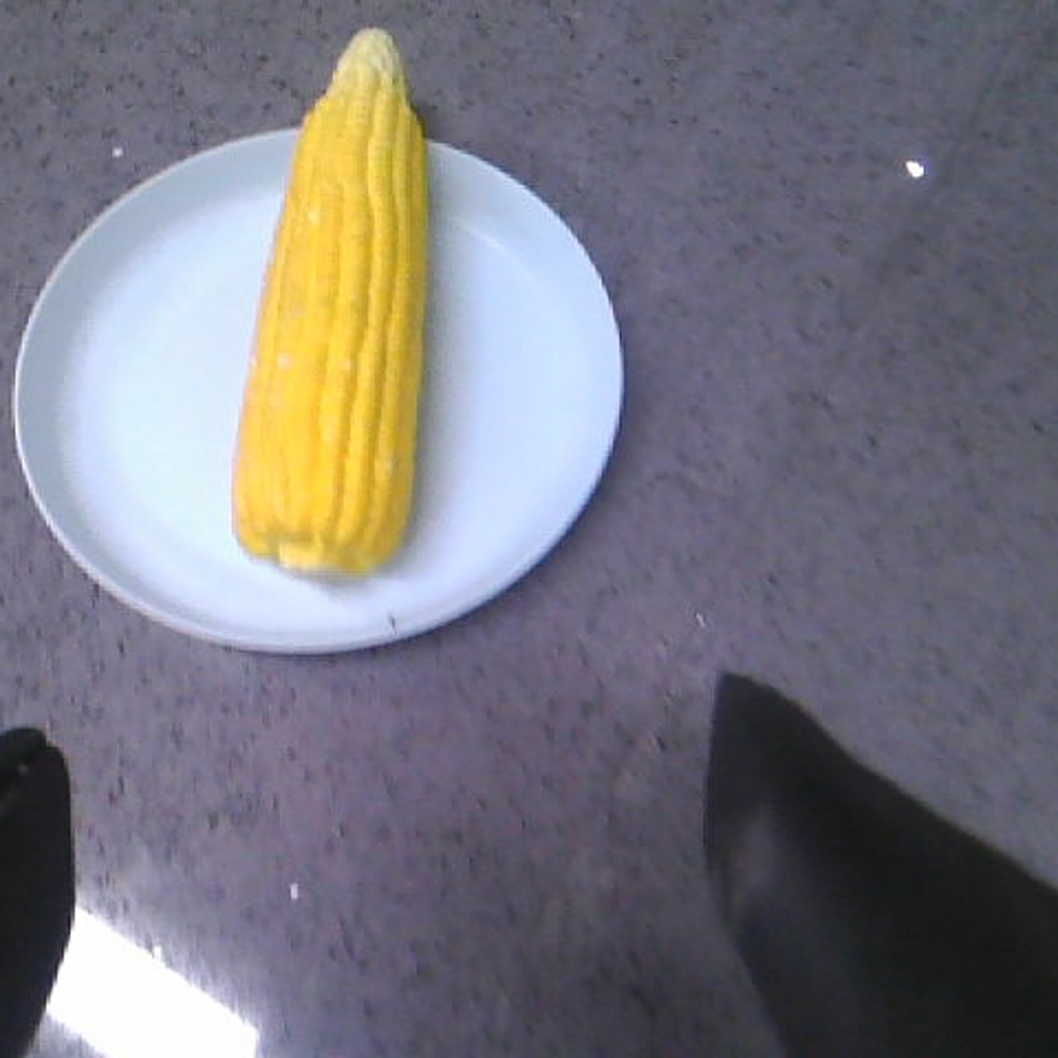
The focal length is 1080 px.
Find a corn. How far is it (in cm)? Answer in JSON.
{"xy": [340, 320], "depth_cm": 30.4}
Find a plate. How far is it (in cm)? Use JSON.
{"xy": [120, 422], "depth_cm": 34.6}
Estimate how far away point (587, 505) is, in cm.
33.2
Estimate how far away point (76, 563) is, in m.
0.333
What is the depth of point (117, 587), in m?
0.308
